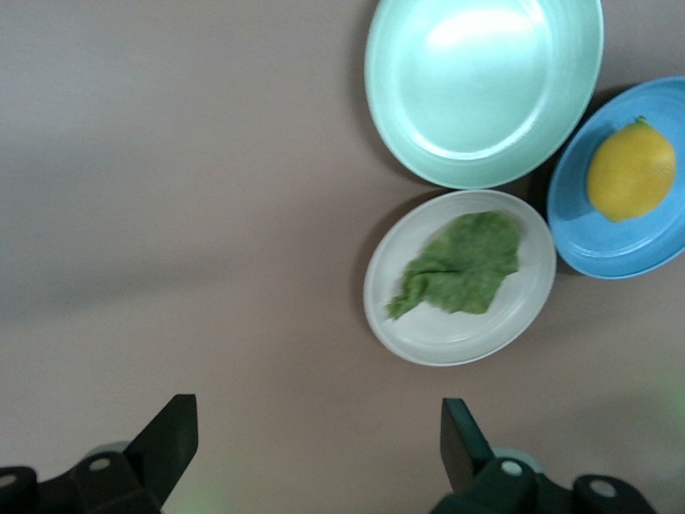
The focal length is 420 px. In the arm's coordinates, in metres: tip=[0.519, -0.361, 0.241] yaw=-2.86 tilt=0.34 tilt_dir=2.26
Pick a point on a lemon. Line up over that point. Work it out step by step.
Lemon: pixel (632, 174)
Going straight down, the gripper lands at: (297, 227)
Gap right in the picture ≈ 0.289 m
Gap up in the picture ≈ 0.049 m
Picture right, in the arm's axes = (cos(yaw), sin(yaw)) = (cos(-2.86), sin(-2.86)) = (-0.961, -0.278)
Picture up, in the arm's axes = (-sin(yaw), cos(yaw)) = (0.278, -0.961)
Move = gap right · picture right + gap up · picture up = 0.289 · (-0.961, -0.278) + 0.049 · (0.278, -0.961) = (-0.264, -0.127) m
Goal = tip + move = (0.519, -0.361) + (-0.264, -0.127) = (0.255, -0.488) m
Length of the move = √((-0.264)² + (-0.127)²) = 0.293 m
Lined up before moving (within 0.02 m)? 0.293 ≥ 0.02, so no
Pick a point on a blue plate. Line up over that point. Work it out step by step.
Blue plate: pixel (603, 248)
Going straight down, the gripper lands at: (297, 227)
Gap right in the picture ≈ 0.324 m
Gap up in the picture ≈ -0.043 m
Picture right, in the arm's axes = (cos(yaw), sin(yaw)) = (cos(-2.86), sin(-2.86)) = (-0.961, -0.278)
Picture up, in the arm's axes = (-sin(yaw), cos(yaw)) = (0.278, -0.961)
Move = gap right · picture right + gap up · picture up = 0.324 · (-0.961, -0.278) + (-0.043) · (0.278, -0.961) = (-0.323, -0.049) m
Goal = tip + move = (0.519, -0.361) + (-0.323, -0.049) = (0.196, -0.410) m
Length of the move = √((-0.323)² + (-0.049)²) = 0.327 m
Lined up before moving (within 0.02 m)? 0.327 ≥ 0.02, so no
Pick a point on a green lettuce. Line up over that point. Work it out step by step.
Green lettuce: pixel (457, 275)
Going straight down, the gripper lands at: (297, 227)
Gap right in the picture ≈ 0.156 m
Gap up in the picture ≈ -0.055 m
Picture right, in the arm's axes = (cos(yaw), sin(yaw)) = (cos(-2.86), sin(-2.86)) = (-0.961, -0.278)
Picture up, in the arm's axes = (-sin(yaw), cos(yaw)) = (0.278, -0.961)
Move = gap right · picture right + gap up · picture up = 0.156 · (-0.961, -0.278) + (-0.055) · (0.278, -0.961) = (-0.165, 0.009) m
Goal = tip + move = (0.519, -0.361) + (-0.165, 0.009) = (0.354, -0.352) m
Length of the move = √((-0.165)² + 0.009²) = 0.165 m
Lined up before moving (within 0.02 m)? 0.165 ≥ 0.02, so no
